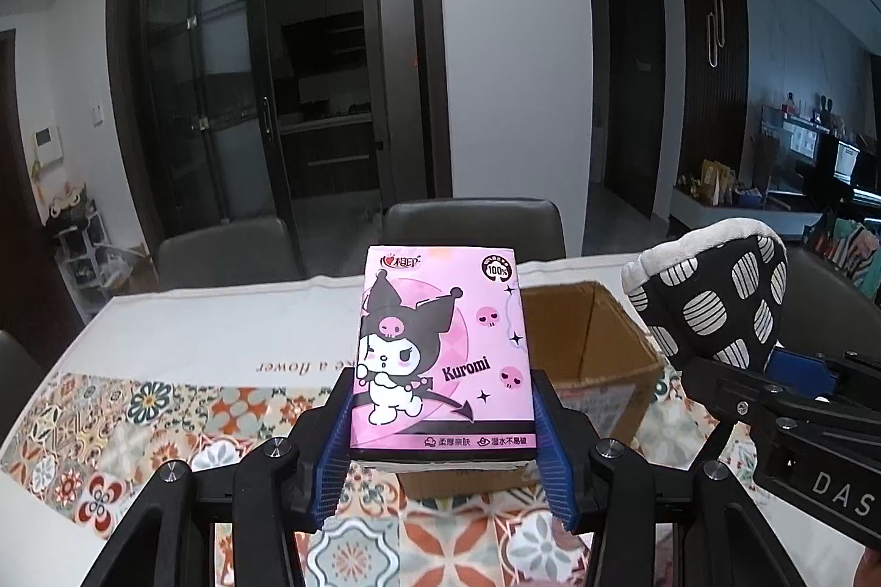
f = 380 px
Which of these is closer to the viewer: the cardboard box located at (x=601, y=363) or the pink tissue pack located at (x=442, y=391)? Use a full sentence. Comparing how far the cardboard box located at (x=601, y=363) and the pink tissue pack located at (x=442, y=391) are from the camera, the nearer is the pink tissue pack.
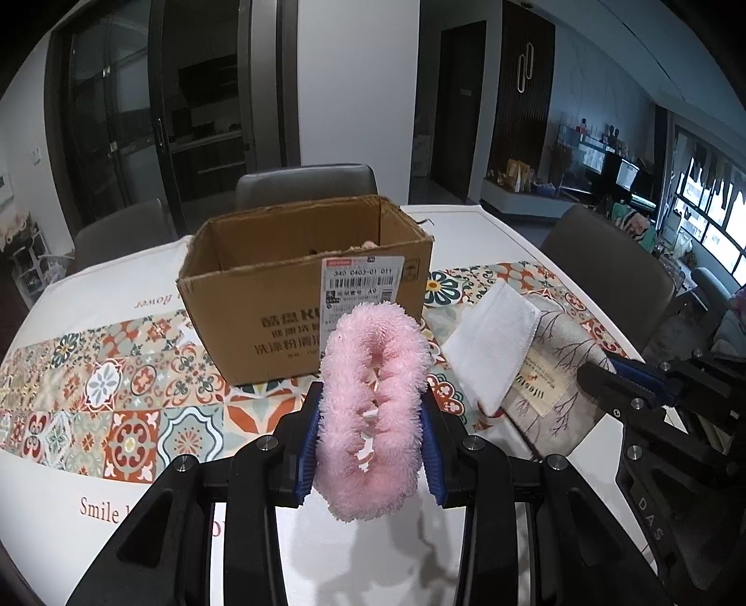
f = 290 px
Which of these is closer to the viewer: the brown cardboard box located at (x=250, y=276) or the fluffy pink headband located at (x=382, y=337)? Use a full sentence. Comparing how far the brown cardboard box located at (x=250, y=276) and the fluffy pink headband located at (x=382, y=337) are from the camera, the nearer is the fluffy pink headband.
